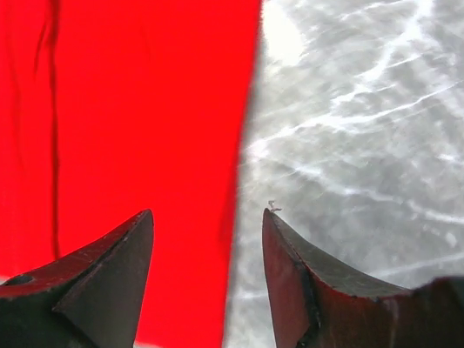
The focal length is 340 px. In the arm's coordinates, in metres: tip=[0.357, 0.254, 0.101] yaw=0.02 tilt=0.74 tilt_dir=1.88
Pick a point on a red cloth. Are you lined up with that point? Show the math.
Red cloth: at (90, 89)
Where the gripper would land if it went straight down: (244, 182)
Offset right in the image ≈ -0.112 m
Offset up in the image ≈ 0.063 m
Image right, in the arm's axes = (cos(yaw), sin(yaw)) = (cos(0.02), sin(0.02)) = (1.000, 0.020)
Image up, in the arm's axes = (-sin(yaw), cos(yaw)) = (-0.020, 1.000)
Move = offset right · image right + offset up · image up = -0.112 · (1.000, 0.020) + 0.063 · (-0.020, 1.000) = (-0.113, 0.061) m
Goal = tip + move = (0.357, 0.254) + (-0.113, 0.061) = (0.244, 0.315) m
Length of the move = √((-0.113)² + 0.061²) = 0.128 m
Lined up (within 0.02 m)? 0.128 ≥ 0.02, so no
